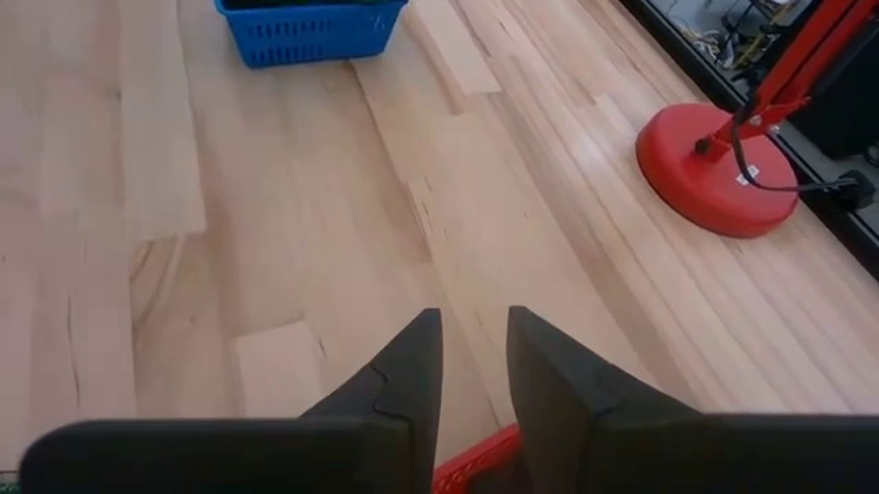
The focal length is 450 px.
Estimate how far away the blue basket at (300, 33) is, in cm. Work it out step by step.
Actual size ≈ 13.1 cm
Edge pixels: (232, 34), (390, 34)
Size in the image = 390 - 232 = 158 px
Distance = focal length · actual size / size in the image = 450 · 13.1 / 158 = 37.3 cm
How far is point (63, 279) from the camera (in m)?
0.255
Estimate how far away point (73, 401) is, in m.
0.225
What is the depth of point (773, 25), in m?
2.087
